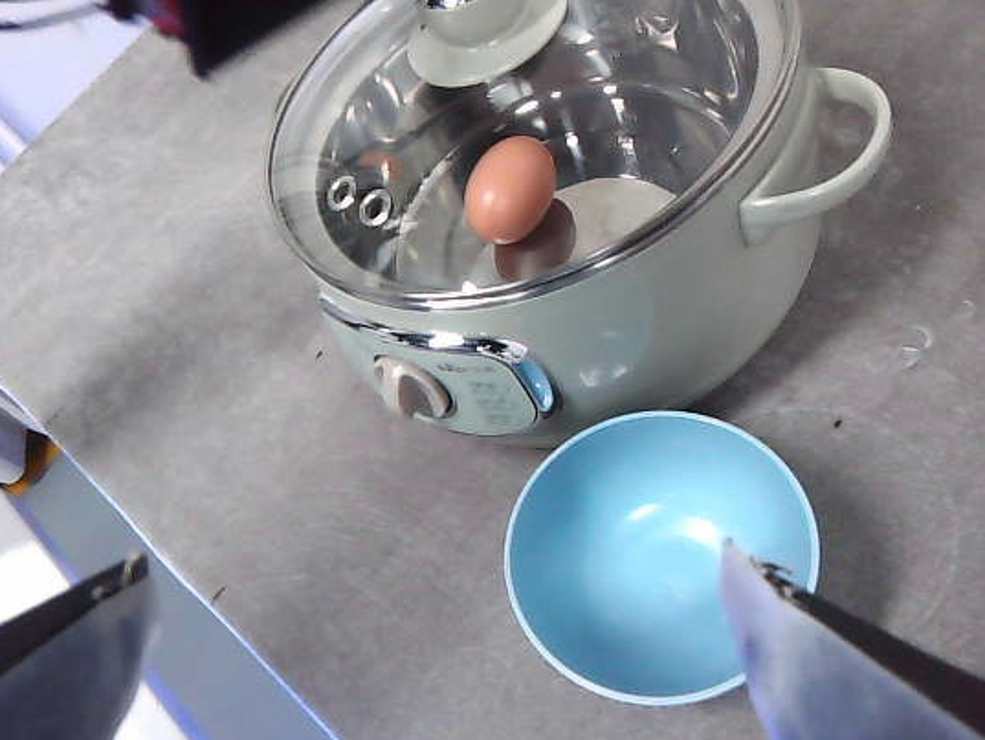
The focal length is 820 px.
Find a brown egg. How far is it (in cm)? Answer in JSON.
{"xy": [512, 180], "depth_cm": 40.6}
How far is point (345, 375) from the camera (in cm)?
50.4
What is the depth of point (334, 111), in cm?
42.2
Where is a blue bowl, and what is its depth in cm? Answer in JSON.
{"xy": [622, 520], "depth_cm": 37.4}
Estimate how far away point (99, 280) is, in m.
0.647
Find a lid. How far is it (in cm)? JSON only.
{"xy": [655, 81], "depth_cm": 41.8}
